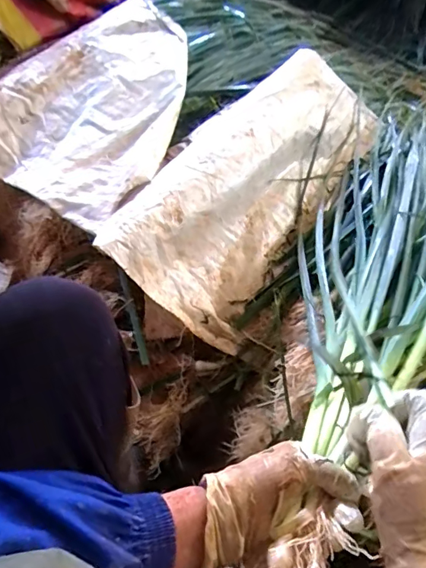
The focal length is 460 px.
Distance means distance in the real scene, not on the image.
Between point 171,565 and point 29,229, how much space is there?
51.0cm

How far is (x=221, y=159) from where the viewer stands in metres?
0.633

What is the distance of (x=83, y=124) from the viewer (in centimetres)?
74.4

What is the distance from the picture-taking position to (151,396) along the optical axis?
0.613 m

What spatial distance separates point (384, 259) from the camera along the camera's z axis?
22.19 inches

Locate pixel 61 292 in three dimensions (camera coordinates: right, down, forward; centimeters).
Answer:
(-11.9, 0.6, 35.7)

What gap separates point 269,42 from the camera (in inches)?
40.47

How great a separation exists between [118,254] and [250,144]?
27.1 cm

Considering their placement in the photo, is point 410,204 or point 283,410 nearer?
point 283,410

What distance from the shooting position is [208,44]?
3.054 ft

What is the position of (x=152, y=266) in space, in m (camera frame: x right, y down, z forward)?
(-0.074, -0.021, 0.552)

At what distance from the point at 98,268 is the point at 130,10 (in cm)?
59.6

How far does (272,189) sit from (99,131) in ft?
0.968

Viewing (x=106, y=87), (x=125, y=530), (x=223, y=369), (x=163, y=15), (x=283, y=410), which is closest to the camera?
(x=125, y=530)

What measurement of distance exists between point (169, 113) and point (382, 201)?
366 millimetres

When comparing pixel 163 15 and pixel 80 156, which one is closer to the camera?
pixel 80 156

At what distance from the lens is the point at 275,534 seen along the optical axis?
0.337 metres

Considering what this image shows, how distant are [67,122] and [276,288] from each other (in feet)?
1.453

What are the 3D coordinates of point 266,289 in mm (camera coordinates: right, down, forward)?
(75, 7, 636)

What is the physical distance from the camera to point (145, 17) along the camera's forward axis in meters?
0.909

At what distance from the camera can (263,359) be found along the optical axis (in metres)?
0.618

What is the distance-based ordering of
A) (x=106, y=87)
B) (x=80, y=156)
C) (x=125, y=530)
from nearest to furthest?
1. (x=125, y=530)
2. (x=80, y=156)
3. (x=106, y=87)

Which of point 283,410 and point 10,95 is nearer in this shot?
point 283,410
